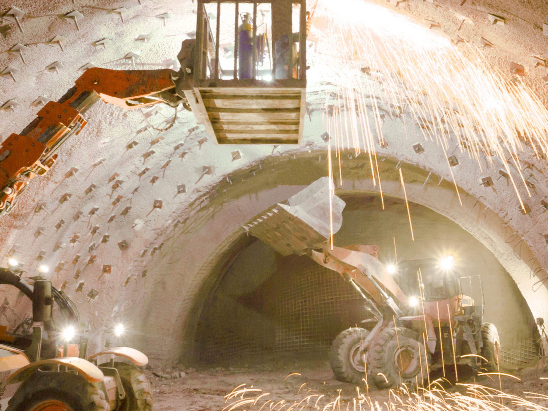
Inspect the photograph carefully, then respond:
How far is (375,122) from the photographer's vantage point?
8.81 metres

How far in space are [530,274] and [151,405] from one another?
601 centimetres

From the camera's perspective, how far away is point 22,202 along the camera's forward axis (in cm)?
691

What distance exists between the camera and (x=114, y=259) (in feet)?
29.1

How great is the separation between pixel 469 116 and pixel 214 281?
6.09 m

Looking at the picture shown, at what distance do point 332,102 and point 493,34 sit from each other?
362cm

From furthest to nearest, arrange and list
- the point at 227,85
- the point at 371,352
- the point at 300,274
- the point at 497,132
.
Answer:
the point at 300,274, the point at 371,352, the point at 497,132, the point at 227,85

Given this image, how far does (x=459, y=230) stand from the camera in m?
13.1

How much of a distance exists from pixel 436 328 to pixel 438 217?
4.49m

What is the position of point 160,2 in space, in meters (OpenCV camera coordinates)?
(-1.10, -1.98, 5.42)

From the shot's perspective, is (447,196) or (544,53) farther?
(447,196)

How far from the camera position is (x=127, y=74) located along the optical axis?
4887 mm

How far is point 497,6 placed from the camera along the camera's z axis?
15.0 feet

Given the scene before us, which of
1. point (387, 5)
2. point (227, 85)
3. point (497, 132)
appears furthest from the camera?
point (497, 132)

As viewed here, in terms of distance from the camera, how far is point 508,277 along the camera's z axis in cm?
1283

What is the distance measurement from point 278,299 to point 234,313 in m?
1.13

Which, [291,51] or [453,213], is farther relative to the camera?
[453,213]

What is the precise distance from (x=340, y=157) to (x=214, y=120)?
5.09 metres

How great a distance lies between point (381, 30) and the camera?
6163 millimetres

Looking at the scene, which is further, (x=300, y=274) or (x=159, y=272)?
(x=300, y=274)

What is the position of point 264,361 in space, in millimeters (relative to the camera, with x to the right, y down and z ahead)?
(-232, 3462, 12468)

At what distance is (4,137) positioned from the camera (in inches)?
234

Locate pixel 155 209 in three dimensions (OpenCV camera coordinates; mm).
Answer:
(-1944, 71, 9073)
